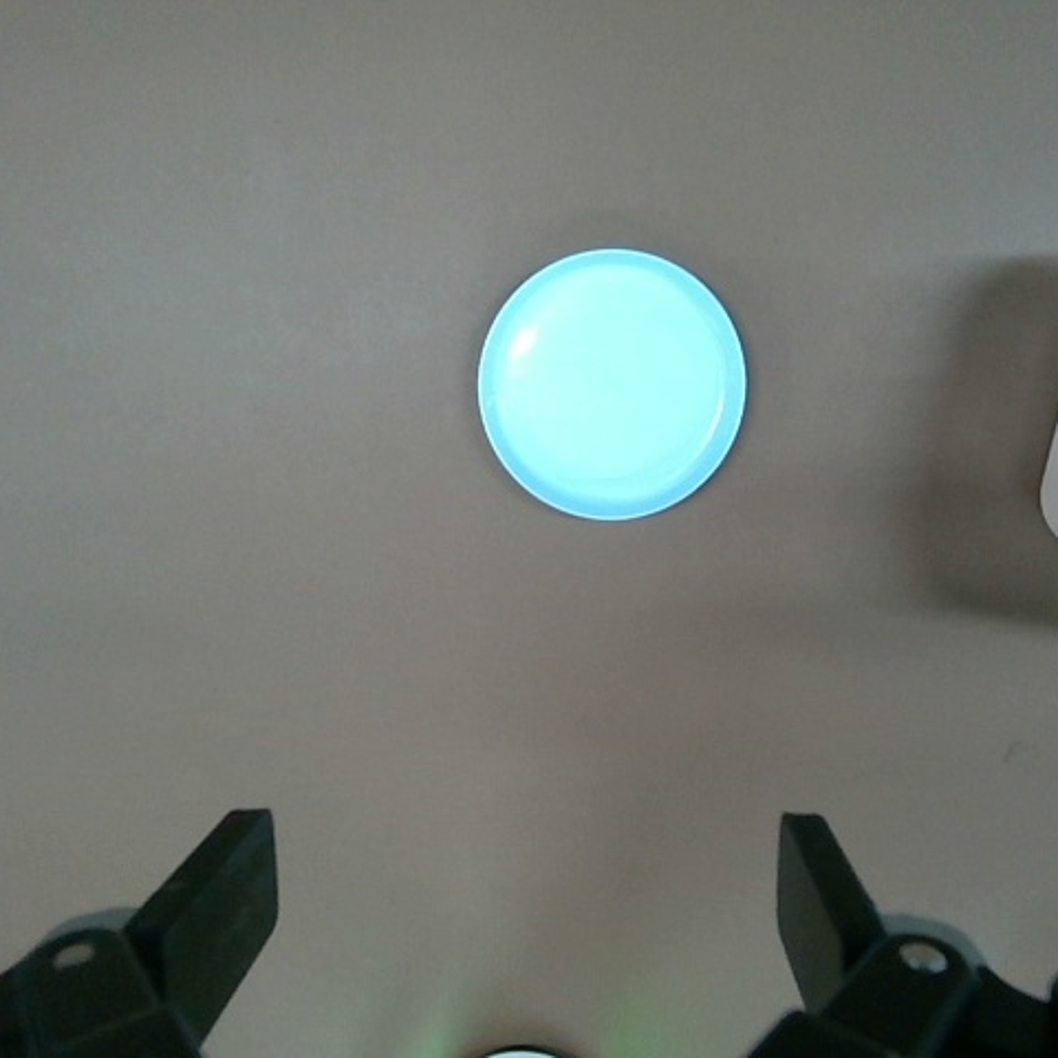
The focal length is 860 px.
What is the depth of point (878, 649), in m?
0.642
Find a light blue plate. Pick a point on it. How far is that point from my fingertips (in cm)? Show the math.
Where the fingertips would meet: at (526, 861), depth ≈ 16.4 cm
Light blue plate: at (613, 358), depth ≈ 59.9 cm
Forward = object depth − fingertip depth = 59.9 − 16.4 = 43.5 cm
Right of the fingertips ≈ 3.4 cm
Down from the fingertips ≈ -18.9 cm
Distance = √(forward² + right² + down²) = √(43.5² + 3.4² + (-18.9)²) = 47.6 cm
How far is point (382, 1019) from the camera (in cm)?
71.4
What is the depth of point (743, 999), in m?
0.700
